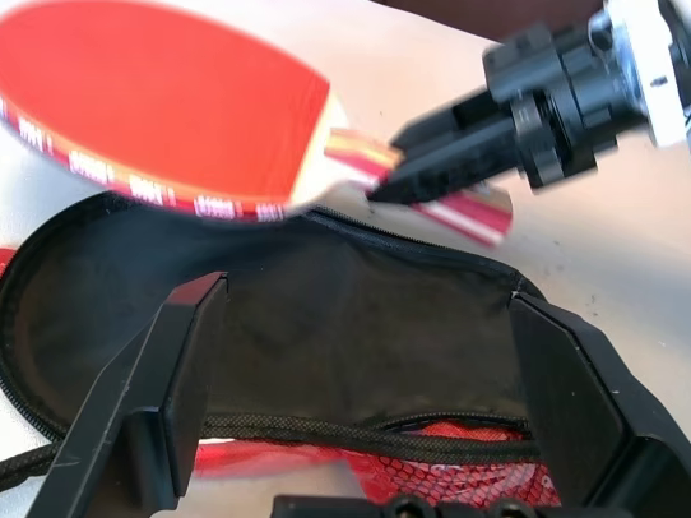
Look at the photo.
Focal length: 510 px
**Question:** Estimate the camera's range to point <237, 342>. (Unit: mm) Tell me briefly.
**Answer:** From where the picture was taken, point <237, 342> is about 231 millimeters away.

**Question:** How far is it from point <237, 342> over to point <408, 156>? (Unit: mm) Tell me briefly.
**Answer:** Measured in 3D, the distance from point <237, 342> to point <408, 156> is 123 millimeters.

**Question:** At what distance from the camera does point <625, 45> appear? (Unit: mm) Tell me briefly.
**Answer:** The distance between the lens and point <625, 45> is 197 millimeters.

